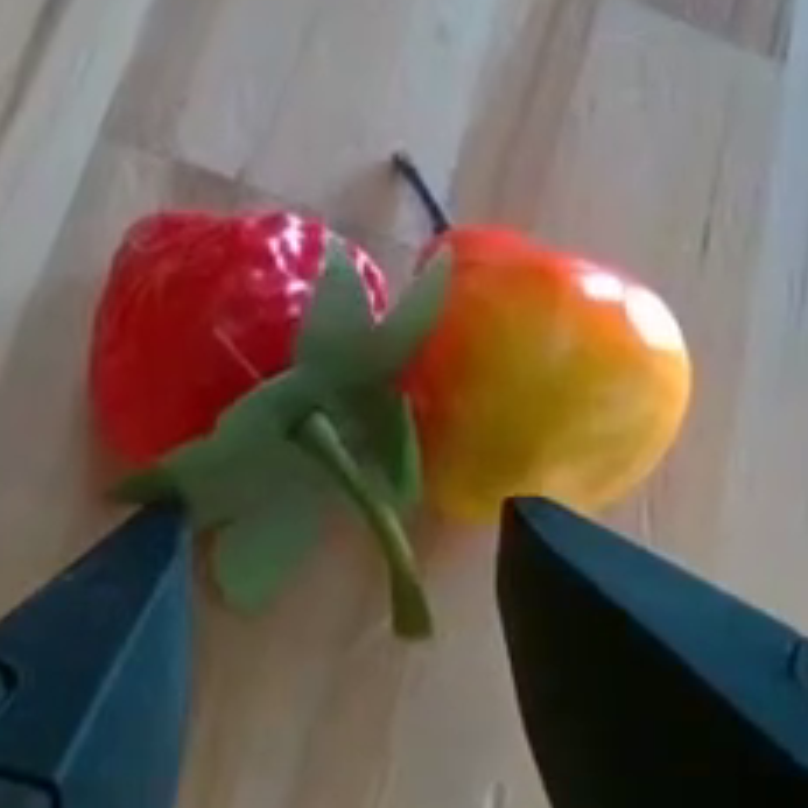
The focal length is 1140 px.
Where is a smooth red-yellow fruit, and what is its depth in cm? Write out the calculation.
Pixel: (550, 372)
Endpoints: (413, 359), (680, 431)
Size in the image = √((680 − 413)² + (431 − 359)²) = 277 px
Physical size ≈ 2.9 cm
Distance = focal length × physical size / size in the image = 1140 × 2.9 / 277 = 11.9 cm
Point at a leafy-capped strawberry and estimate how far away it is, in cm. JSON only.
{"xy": [208, 327], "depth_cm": 11.2}
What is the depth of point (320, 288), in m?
0.111
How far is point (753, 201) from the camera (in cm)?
15.6
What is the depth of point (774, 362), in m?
0.148
